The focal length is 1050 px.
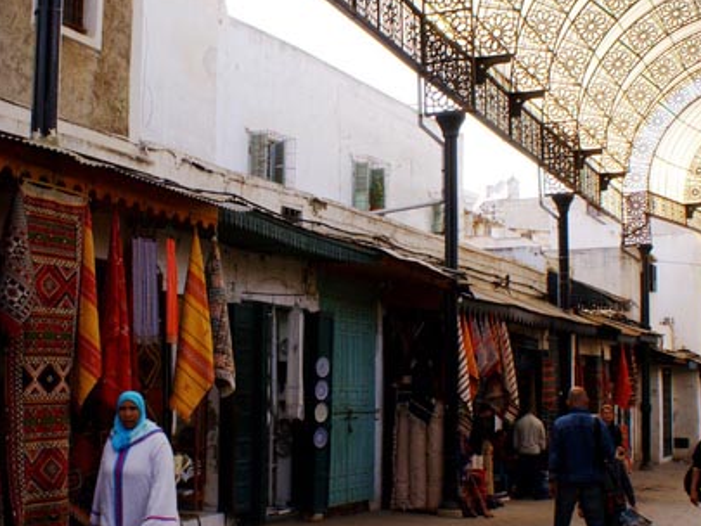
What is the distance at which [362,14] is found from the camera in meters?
12.6

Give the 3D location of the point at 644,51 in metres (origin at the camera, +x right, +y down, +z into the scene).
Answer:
(6.35, -4.59, 23.12)

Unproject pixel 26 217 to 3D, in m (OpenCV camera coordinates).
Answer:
(-2.09, -0.30, 6.65)

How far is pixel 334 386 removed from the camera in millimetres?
12612

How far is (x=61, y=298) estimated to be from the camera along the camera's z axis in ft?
22.7

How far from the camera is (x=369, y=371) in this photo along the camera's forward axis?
539 inches

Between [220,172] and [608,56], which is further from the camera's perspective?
[608,56]

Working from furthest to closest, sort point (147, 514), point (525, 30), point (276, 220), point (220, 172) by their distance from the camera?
1. point (525, 30)
2. point (220, 172)
3. point (276, 220)
4. point (147, 514)

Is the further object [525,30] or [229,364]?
[525,30]

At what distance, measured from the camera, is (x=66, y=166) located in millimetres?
6699

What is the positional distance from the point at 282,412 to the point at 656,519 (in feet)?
18.3

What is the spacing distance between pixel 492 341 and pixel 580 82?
26.5 ft

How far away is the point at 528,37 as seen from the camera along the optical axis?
725 inches

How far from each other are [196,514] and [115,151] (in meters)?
3.72

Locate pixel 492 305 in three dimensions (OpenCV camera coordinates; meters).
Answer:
(1.96, 0.59, 14.72)

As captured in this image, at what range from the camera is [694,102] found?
27655 mm

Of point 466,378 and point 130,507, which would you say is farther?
point 466,378

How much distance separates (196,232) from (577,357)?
48.5 feet

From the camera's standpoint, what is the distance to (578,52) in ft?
67.2

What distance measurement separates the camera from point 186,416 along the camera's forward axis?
25.3 ft

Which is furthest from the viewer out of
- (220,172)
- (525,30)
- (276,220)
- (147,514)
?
(525,30)

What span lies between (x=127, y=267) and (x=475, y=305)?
7306mm

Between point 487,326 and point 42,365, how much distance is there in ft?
30.0
